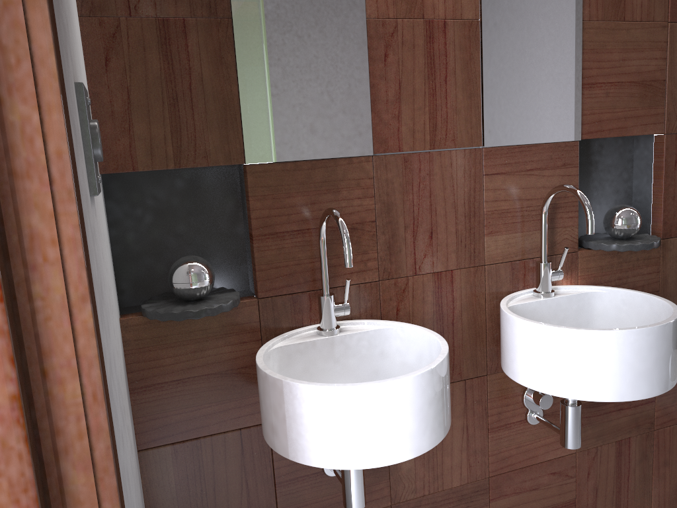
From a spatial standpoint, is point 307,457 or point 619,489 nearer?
point 307,457

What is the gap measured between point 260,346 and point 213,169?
0.45 metres

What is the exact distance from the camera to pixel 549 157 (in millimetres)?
1621

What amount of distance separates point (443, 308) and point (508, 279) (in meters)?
0.22

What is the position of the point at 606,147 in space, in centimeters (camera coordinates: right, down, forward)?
(84, -33, 183)

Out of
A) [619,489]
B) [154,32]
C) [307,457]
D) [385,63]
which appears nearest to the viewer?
[307,457]

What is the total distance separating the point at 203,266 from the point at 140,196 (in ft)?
0.83

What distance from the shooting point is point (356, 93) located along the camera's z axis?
1.40 meters

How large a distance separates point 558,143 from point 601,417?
865 millimetres

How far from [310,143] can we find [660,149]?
3.65 feet

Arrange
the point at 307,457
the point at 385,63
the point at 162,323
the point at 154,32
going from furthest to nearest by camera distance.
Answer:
the point at 385,63 > the point at 162,323 > the point at 154,32 > the point at 307,457

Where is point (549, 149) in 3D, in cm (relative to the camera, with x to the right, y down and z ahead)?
(58, -29, 162)

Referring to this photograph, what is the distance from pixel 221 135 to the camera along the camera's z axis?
1.31 metres

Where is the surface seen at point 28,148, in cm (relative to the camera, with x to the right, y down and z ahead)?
(-32, -11, 60)

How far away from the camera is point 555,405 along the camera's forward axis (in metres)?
1.76

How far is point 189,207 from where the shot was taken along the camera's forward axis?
143 centimetres

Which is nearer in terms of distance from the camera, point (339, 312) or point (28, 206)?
point (28, 206)

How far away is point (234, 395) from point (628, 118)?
1344mm

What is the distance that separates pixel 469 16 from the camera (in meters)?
1.48

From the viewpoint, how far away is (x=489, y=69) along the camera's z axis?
1.51m

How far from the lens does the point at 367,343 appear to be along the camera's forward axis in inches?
56.1

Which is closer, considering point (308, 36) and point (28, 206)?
point (28, 206)

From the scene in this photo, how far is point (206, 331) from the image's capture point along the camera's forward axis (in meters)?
1.37
